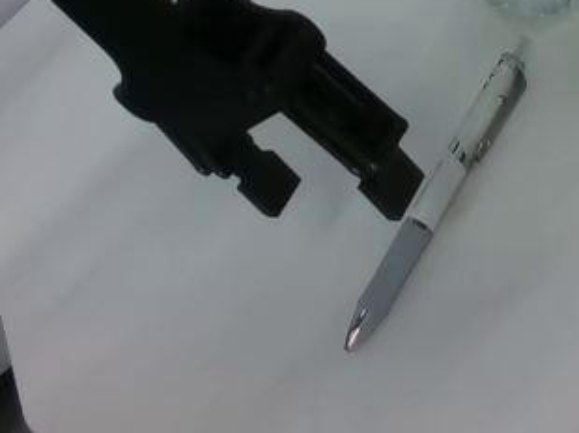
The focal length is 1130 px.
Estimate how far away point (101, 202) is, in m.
0.602
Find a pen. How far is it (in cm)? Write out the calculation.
Position in the image: (437, 200)
Endpoints: (343, 348), (522, 57)
Span in the image = √((522 − 343)² + (348 − 57)²) = 342 px
Actual span ≈ 13.8 cm
Depth = focal length × actual span / span in the image = 1130 × 13.8 / 342 = 45.6 cm
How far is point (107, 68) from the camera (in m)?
0.698
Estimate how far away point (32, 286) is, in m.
0.589
